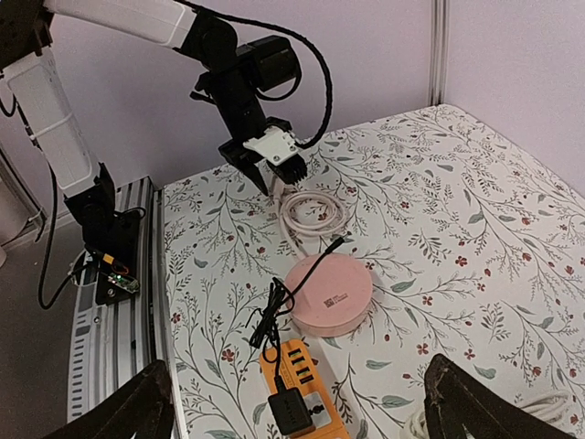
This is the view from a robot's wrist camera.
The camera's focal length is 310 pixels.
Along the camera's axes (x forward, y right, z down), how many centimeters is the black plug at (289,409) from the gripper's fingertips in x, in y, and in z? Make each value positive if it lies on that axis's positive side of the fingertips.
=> 11.4, -0.4, 9.3
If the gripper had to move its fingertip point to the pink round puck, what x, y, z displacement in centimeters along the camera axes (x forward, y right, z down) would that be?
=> 22.9, 4.0, 3.9
